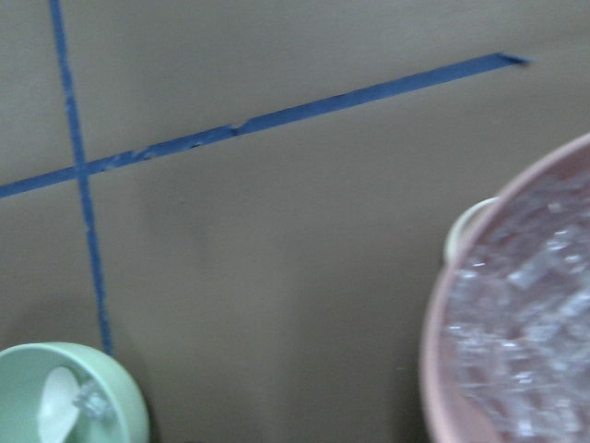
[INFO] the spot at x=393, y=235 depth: 28.1 centimeters.
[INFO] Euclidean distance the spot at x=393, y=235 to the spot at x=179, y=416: 20.3 centimeters.
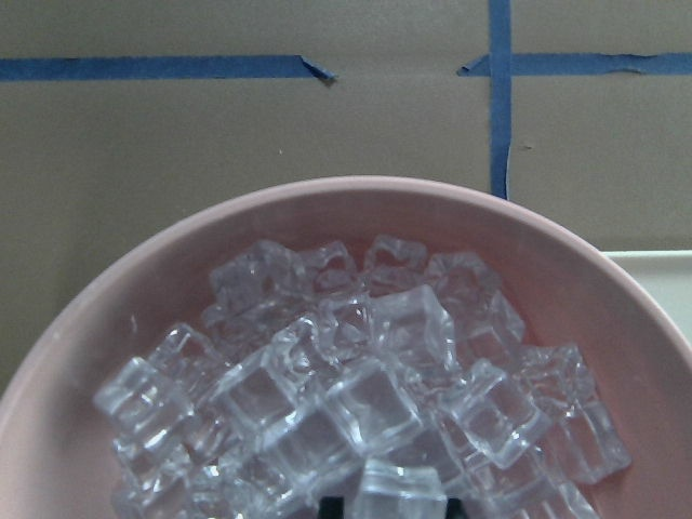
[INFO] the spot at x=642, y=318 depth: 13.9 centimeters.
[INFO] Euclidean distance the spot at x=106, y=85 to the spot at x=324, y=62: 9.8 centimeters.
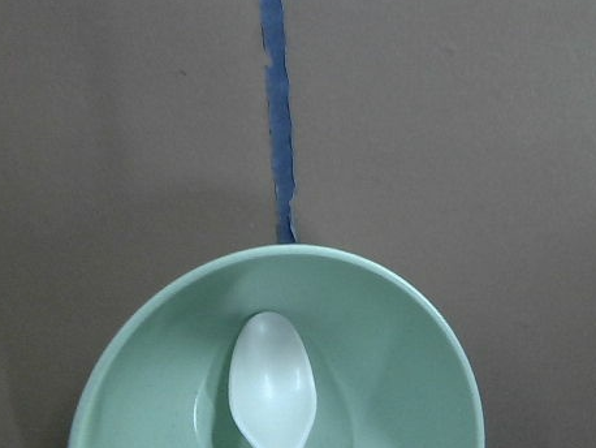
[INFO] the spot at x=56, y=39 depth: 22.6 centimeters.
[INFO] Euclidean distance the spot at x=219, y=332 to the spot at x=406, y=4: 15.8 centimeters.
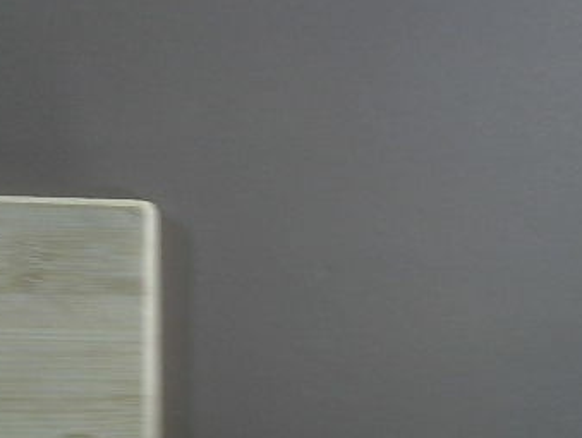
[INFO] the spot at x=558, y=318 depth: 33.0 centimeters.
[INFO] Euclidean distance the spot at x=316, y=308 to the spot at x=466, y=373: 6.8 centimeters.
